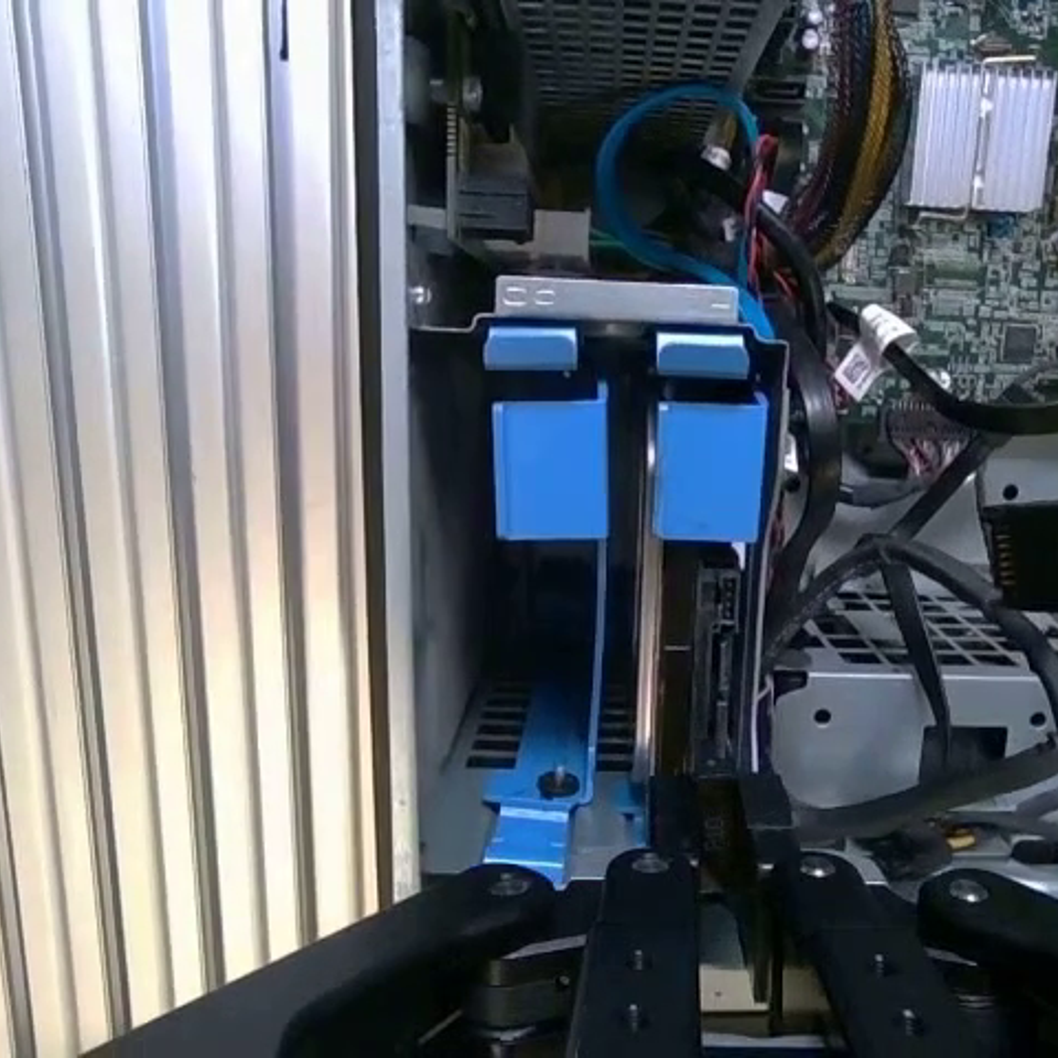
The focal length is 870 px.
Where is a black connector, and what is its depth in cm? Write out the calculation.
Location: (1050, 549)
Endpoints: (1048, 503), (1048, 611)
Size in the image = 611 − 503 = 108 px
Physical size ≈ 1.4 cm
Distance = focal length × physical size / size in the image = 870 × 1.4 / 108 = 11.3 cm
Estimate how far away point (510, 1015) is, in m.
0.10
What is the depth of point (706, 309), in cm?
15.8
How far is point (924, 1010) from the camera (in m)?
0.08
